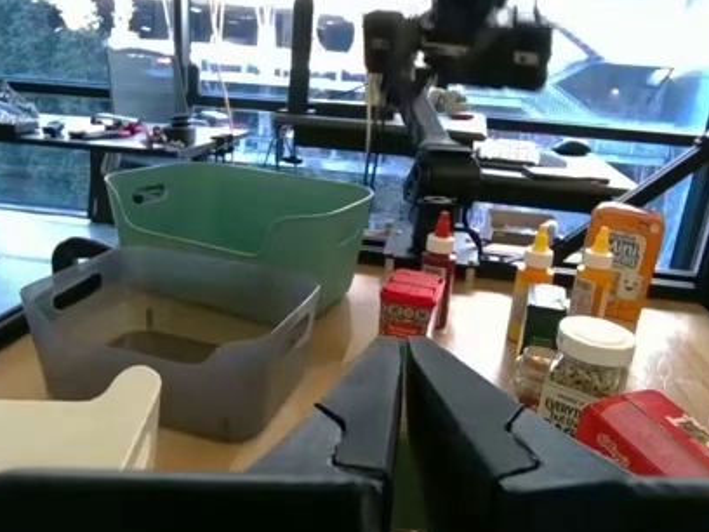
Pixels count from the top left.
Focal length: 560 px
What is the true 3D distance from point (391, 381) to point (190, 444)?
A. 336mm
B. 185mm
A
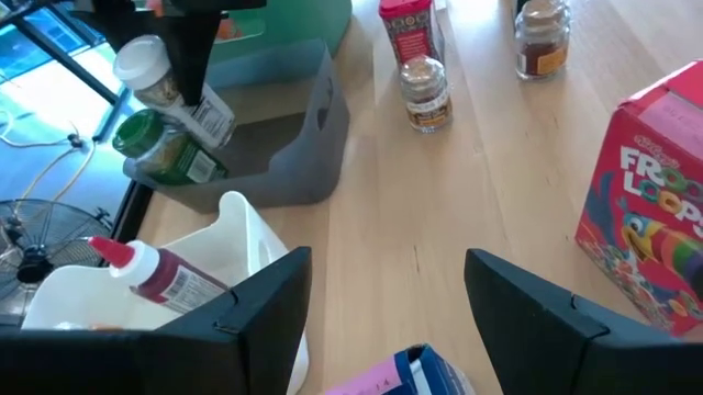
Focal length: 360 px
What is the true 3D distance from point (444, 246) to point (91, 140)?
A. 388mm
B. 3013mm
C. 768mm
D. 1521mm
B
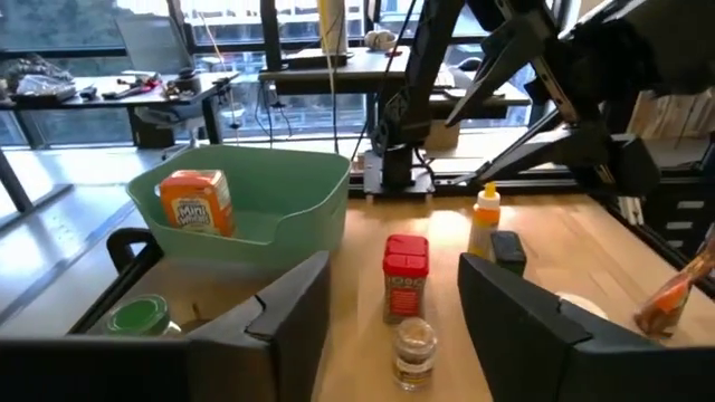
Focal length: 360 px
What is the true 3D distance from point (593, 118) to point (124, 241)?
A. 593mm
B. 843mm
A
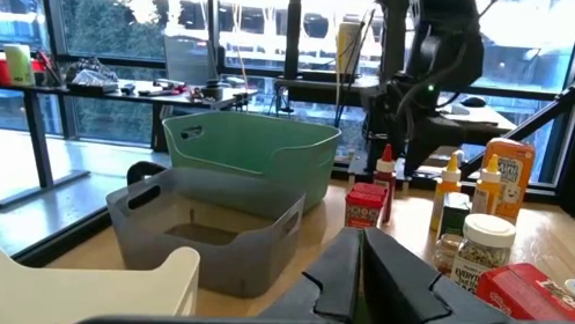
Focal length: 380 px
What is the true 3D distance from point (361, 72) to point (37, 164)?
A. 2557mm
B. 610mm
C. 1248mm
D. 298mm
A
